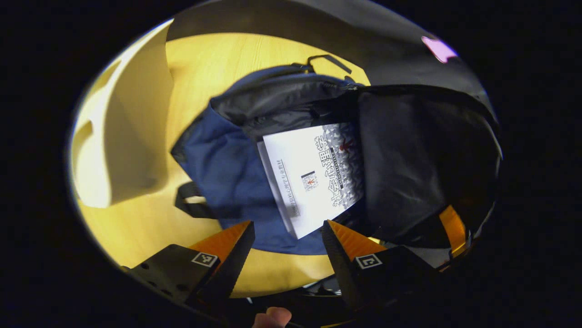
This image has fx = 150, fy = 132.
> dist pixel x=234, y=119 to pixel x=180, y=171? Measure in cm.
Roughly 12 cm in a straight line.
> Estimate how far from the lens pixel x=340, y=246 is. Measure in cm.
9 cm.
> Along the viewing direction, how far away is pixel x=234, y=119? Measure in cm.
About 17 cm from the camera.
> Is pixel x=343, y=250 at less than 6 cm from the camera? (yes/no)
no
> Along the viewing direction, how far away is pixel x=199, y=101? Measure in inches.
Roughly 7 in.
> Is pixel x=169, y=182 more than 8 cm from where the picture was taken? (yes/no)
yes
